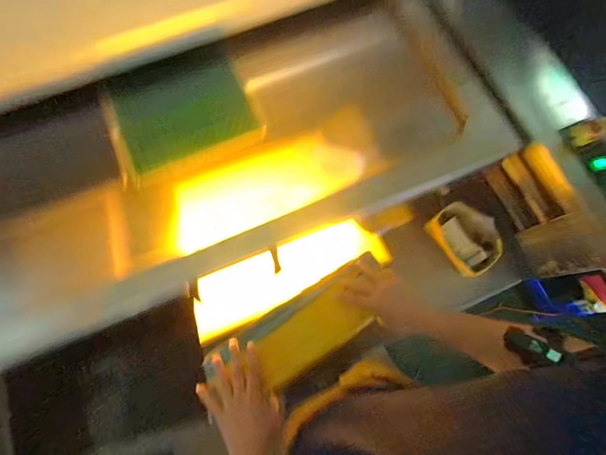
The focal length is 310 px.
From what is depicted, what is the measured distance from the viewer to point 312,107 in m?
0.96

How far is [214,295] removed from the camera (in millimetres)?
1034

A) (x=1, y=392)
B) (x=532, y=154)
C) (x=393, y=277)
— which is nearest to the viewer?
(x=393, y=277)

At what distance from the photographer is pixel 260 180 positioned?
1043mm

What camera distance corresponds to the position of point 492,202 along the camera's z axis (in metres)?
0.88

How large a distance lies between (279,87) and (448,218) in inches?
25.33

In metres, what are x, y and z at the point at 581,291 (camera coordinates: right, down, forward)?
(1.140, 0.262, 1.253)

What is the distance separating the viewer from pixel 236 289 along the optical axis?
104.6 centimetres

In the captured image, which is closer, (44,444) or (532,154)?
(532,154)

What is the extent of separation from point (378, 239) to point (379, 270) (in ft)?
1.08

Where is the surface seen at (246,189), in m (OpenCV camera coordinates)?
(-0.192, -0.128, 1.043)

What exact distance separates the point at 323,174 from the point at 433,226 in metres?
0.38

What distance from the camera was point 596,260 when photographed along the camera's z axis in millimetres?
684

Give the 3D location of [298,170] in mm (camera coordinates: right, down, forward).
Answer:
(-17, -193, 1030)

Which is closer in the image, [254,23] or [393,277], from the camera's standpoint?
[393,277]

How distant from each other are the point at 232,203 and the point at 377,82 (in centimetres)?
59.0

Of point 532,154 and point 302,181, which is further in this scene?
point 302,181

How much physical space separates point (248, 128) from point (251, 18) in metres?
0.30

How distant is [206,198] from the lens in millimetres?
1016

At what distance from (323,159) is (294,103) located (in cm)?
19.6

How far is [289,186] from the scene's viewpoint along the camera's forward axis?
104.8 cm

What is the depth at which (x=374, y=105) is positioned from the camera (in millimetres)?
909

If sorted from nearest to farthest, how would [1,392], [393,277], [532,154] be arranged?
[393,277] → [532,154] → [1,392]
